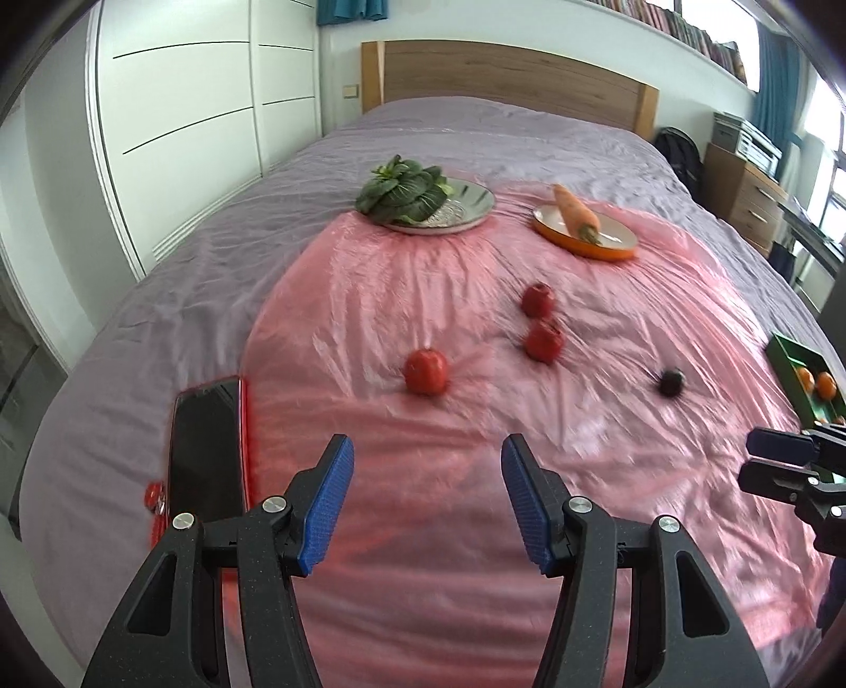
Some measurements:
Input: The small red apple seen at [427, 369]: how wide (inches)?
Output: about 1.2 inches
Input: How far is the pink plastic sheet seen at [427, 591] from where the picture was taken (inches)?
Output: about 5.4 inches
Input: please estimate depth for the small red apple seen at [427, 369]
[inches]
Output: about 8.5 inches
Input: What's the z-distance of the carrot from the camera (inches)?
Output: about 14.8 inches
